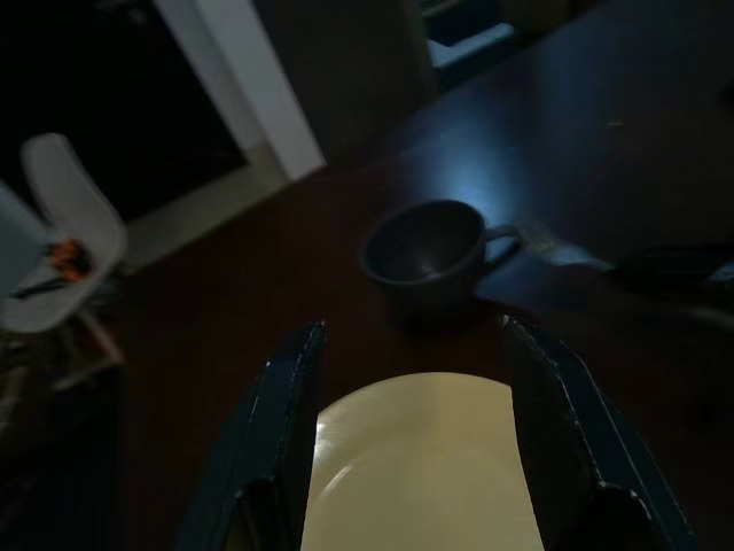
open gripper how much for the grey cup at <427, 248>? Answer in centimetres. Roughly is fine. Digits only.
9

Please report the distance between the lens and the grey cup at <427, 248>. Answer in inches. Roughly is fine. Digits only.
15

